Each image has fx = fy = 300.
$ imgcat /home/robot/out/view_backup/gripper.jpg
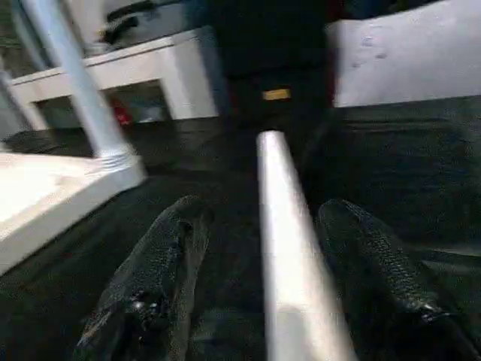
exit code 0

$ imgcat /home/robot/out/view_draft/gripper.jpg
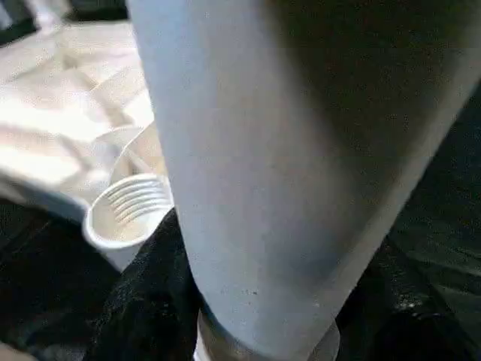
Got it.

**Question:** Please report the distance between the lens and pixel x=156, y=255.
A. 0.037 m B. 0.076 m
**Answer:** B.

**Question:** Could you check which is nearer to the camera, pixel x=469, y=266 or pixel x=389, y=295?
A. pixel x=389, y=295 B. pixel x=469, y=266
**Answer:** A.

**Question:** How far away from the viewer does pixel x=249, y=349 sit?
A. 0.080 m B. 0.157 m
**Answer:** A.

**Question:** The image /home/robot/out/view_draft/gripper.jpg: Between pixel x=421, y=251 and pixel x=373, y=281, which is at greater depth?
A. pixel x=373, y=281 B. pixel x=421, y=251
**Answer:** B.

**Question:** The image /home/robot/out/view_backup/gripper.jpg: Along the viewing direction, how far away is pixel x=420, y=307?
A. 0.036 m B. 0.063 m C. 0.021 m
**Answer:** B.

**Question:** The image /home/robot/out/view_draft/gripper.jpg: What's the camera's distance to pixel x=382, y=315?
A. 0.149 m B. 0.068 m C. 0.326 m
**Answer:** B.

